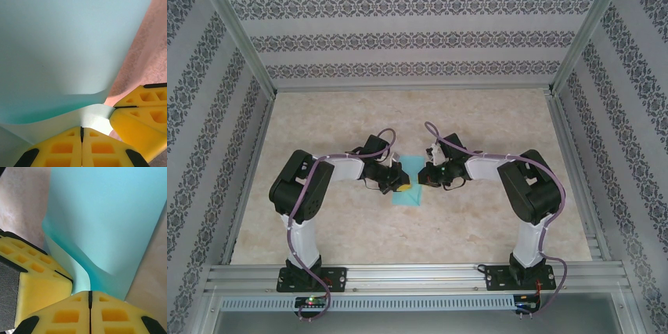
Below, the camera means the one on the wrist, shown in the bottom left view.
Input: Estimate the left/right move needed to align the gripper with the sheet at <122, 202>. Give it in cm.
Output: Right: 1.7 centimeters
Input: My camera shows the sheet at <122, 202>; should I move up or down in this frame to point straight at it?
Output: Up
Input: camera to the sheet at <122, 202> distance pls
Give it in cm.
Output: Around 8.6 centimeters
